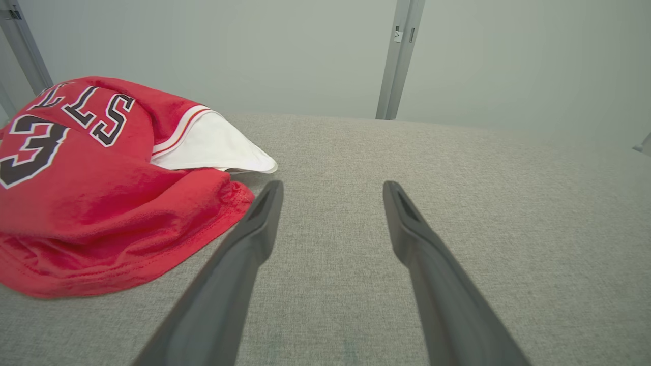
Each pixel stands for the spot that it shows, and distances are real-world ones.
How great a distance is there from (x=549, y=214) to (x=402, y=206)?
27.9 centimetres

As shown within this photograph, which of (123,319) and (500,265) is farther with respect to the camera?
(500,265)

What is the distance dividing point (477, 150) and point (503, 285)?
23.6cm

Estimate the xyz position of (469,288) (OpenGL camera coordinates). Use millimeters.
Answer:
(37, -29, -62)

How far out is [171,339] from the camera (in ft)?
0.166

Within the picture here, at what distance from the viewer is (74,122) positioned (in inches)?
8.96

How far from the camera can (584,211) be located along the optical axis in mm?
270

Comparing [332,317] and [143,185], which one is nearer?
[332,317]

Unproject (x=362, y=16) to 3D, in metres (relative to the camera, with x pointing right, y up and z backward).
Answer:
(0.094, 0.401, -0.618)

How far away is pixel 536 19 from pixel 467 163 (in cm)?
62.1

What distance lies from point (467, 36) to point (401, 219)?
0.779m

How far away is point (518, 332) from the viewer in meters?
0.168

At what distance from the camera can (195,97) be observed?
0.727m

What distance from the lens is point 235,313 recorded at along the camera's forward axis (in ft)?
0.209

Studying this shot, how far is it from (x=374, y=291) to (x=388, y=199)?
0.388 feet

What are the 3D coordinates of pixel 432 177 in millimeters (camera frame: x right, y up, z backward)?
(130, -4, -297)

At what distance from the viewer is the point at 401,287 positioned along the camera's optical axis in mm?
188

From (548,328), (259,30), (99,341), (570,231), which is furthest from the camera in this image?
(259,30)

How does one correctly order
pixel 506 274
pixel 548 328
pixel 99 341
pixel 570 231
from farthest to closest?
pixel 570 231
pixel 506 274
pixel 548 328
pixel 99 341

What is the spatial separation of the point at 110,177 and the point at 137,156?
62 millimetres

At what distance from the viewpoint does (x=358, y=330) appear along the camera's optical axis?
165mm

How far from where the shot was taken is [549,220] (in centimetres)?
25.2

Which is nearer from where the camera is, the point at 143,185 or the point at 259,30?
the point at 143,185
